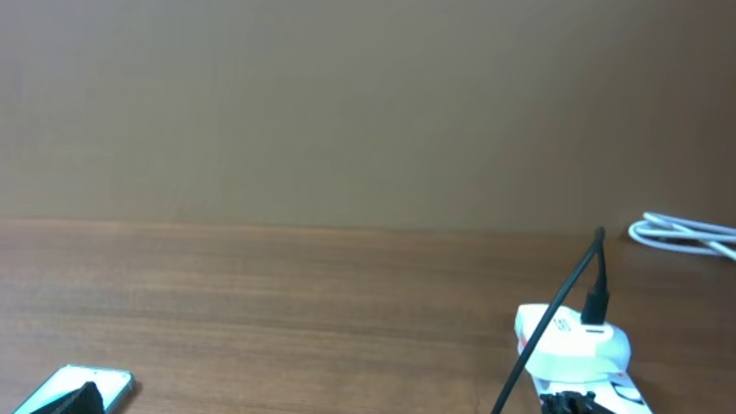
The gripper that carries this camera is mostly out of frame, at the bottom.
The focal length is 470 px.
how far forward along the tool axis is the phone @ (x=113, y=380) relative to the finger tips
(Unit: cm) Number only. 20.8
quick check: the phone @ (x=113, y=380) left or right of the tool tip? left
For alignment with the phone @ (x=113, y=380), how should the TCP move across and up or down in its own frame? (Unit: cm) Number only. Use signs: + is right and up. -16.7, -17.5
